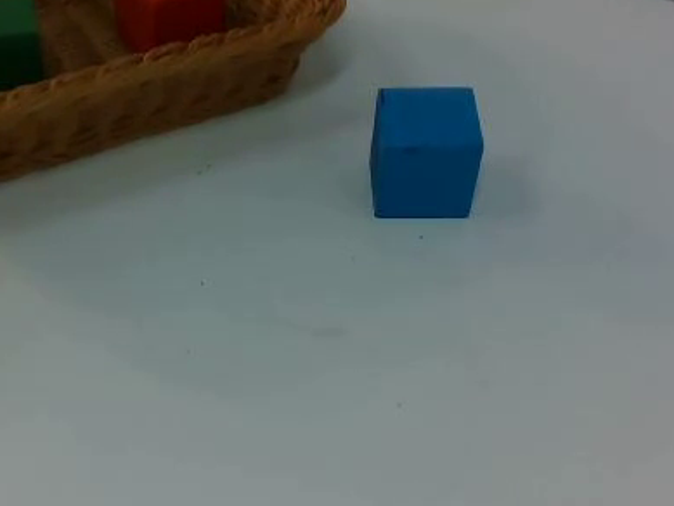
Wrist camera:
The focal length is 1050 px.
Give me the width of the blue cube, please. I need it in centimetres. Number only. 5.4
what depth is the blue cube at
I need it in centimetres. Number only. 52.8
